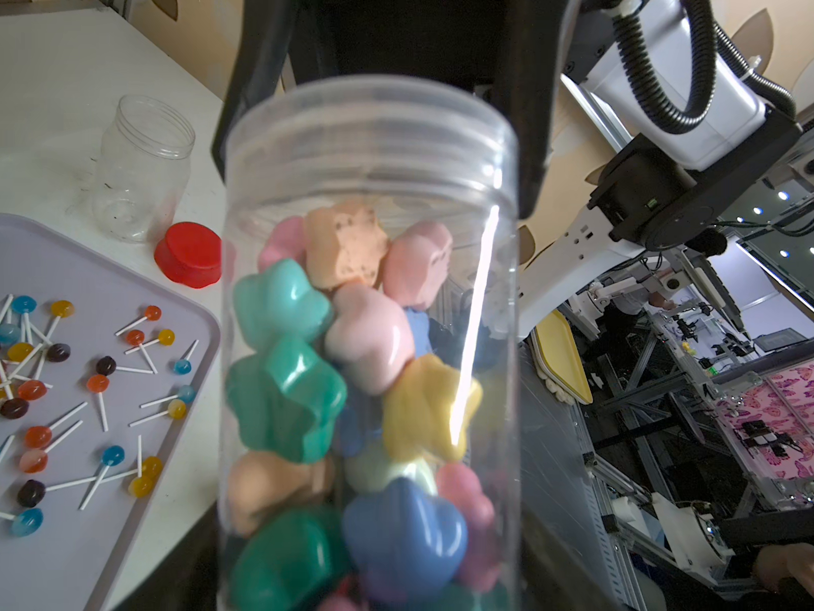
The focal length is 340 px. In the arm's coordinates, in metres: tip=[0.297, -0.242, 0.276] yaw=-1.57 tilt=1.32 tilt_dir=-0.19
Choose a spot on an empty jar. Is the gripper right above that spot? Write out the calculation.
Empty jar: at (142, 164)
Going straight down, the gripper lands at: (163, 603)
Offset right in the image ≈ -0.151 m
Offset up in the image ≈ 0.271 m
Image right, in the arm's axes = (cos(yaw), sin(yaw)) = (cos(-1.57), sin(-1.57)) = (0.001, -1.000)
Image up, in the arm's axes = (-sin(yaw), cos(yaw)) = (1.000, 0.001)
Move = offset right × image right + offset up × image up = -0.151 × (0.001, -1.000) + 0.271 × (1.000, 0.001) = (0.271, 0.151) m
Target = tip + move = (0.297, -0.242) + (0.271, 0.151) = (0.568, -0.091) m
Length of the move = √(0.271² + 0.151²) = 0.310 m
Lined up (within 0.02 m)? 0.310 ≥ 0.02, so no
